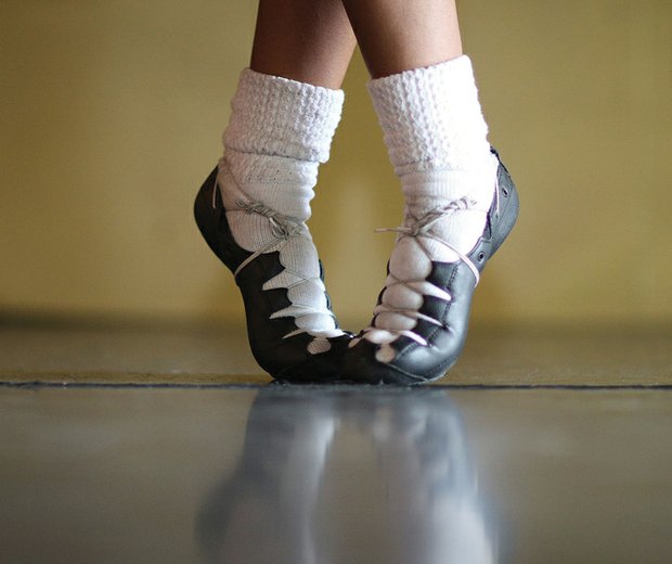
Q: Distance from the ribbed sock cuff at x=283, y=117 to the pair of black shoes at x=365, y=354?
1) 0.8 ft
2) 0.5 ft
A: 1
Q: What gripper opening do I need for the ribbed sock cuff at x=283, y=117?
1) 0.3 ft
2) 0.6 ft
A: 1
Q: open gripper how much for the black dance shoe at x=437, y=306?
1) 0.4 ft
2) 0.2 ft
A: 2
